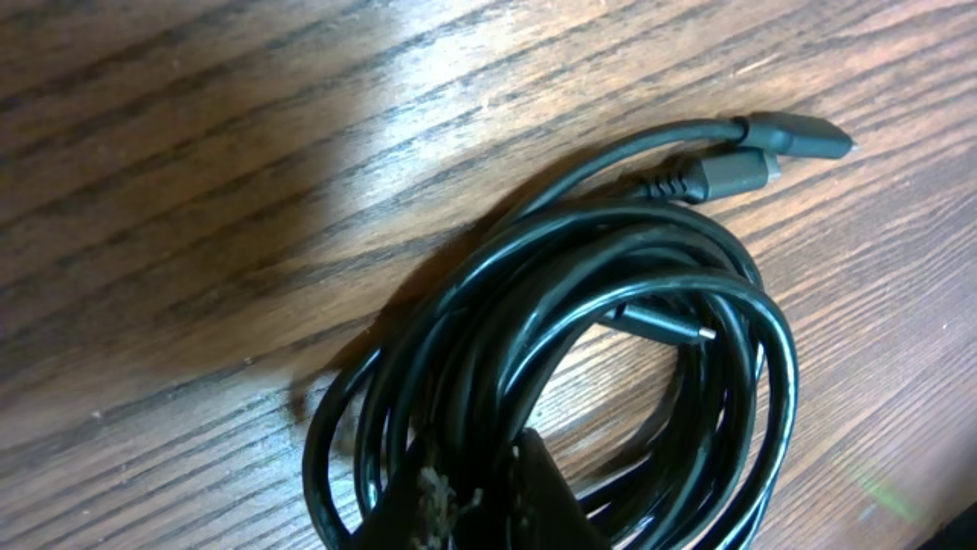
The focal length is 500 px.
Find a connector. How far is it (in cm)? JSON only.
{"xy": [785, 135], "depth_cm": 11.7}
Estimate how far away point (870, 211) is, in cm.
15.4
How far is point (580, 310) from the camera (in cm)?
9.7
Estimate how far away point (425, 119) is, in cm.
8.6
